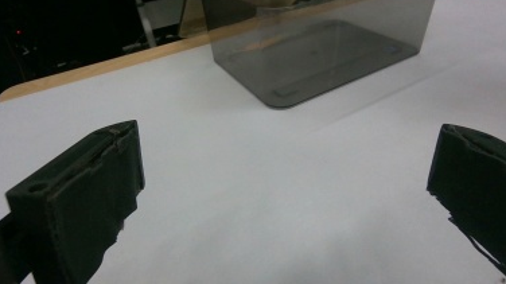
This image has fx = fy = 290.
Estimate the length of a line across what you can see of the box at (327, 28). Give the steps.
Physical size ~ 25.1 cm
Opposite edges: (211, 43), (428, 16)
Size in the image = sqrt((428 - 211)**2 + (43 - 16)**2) = 219 px
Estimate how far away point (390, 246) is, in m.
0.17
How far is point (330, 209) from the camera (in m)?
0.20
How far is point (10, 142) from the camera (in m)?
0.29
